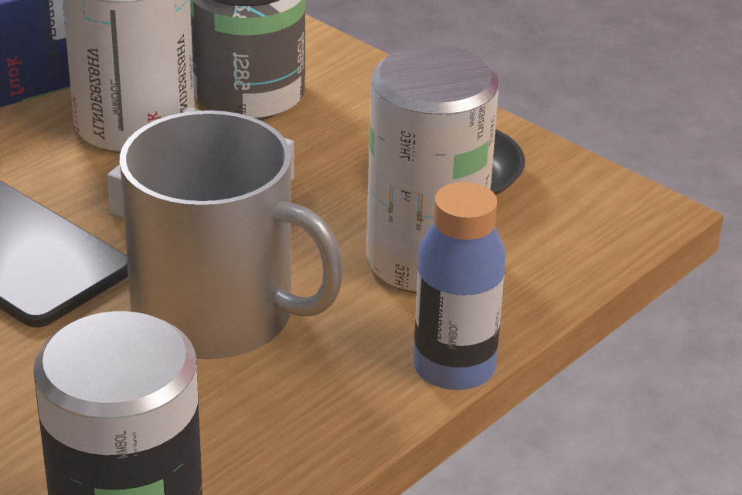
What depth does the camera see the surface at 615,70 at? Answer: 263.2 centimetres
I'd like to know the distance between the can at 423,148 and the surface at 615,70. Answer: 179.6 centimetres
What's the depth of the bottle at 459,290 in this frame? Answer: 84.2 centimetres
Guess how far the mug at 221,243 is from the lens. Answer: 85.2 centimetres
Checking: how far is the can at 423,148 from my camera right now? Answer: 88.3 centimetres
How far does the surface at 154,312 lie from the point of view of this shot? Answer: 88.8 centimetres
